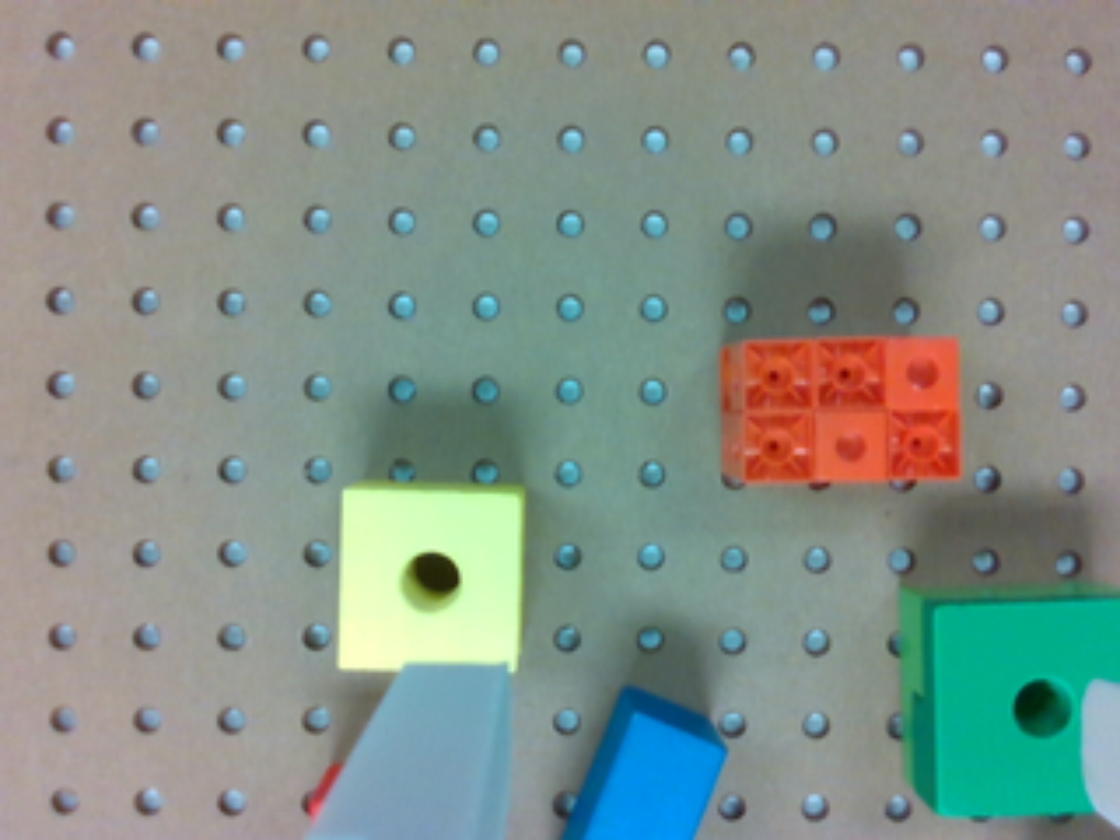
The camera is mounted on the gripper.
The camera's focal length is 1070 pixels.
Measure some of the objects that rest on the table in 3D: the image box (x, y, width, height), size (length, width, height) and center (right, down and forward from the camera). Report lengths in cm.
yellow cube block: [340, 483, 185, 189]; [5.1, 4.9, 3.2]; [-3.5, 4.3, 31.1] cm

